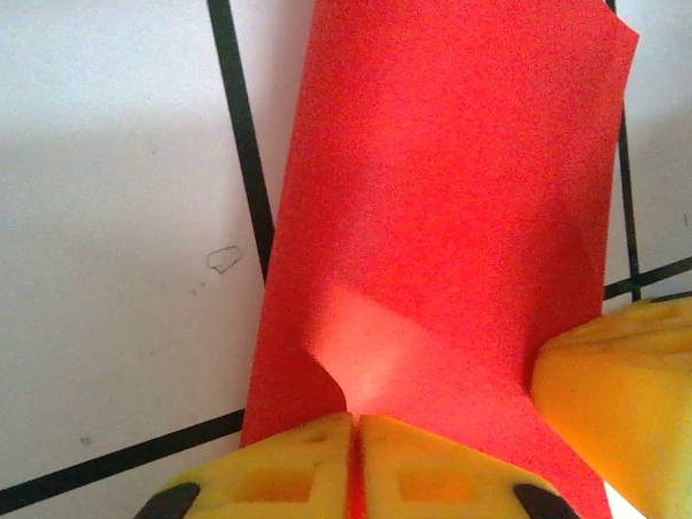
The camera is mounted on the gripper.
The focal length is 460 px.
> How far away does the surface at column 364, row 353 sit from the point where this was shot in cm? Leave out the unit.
9.3
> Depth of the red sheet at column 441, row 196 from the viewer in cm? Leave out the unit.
9.8
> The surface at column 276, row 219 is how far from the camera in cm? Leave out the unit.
8.6
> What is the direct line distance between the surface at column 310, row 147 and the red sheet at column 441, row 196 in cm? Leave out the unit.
3.1
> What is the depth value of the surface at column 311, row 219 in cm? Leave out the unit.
8.6
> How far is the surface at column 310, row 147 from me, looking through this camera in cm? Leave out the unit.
8.6
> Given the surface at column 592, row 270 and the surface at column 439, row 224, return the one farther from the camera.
surface at column 592, row 270
